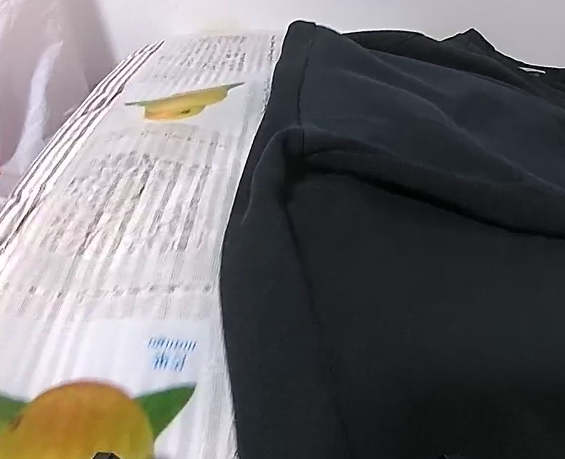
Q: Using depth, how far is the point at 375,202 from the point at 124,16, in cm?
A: Close to 42 cm.
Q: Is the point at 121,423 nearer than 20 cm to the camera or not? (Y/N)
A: Y
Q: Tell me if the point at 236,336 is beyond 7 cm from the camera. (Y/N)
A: Y
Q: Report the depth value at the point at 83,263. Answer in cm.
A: Close to 18 cm.
